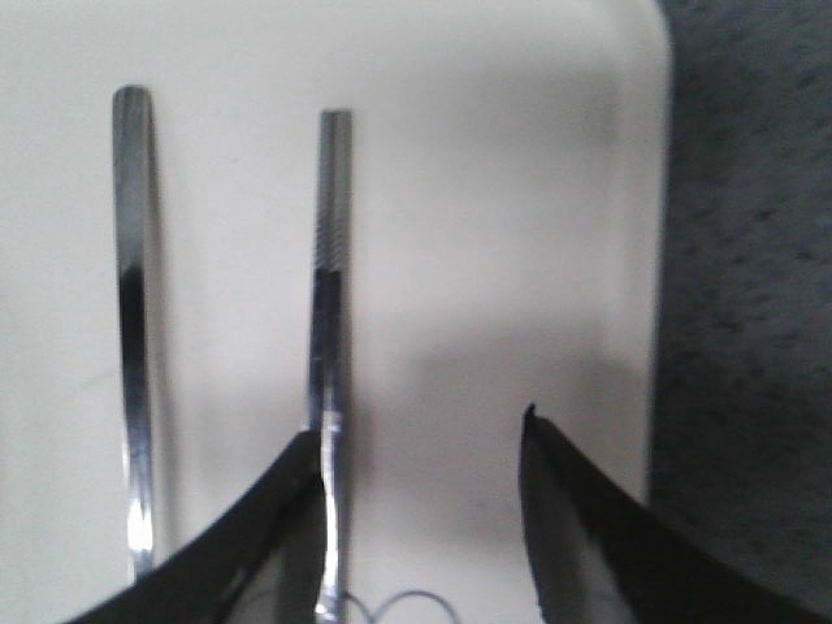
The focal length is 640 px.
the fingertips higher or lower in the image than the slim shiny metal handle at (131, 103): lower
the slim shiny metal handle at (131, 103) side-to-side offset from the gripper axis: left 8cm
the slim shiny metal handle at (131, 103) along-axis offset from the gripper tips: 8cm
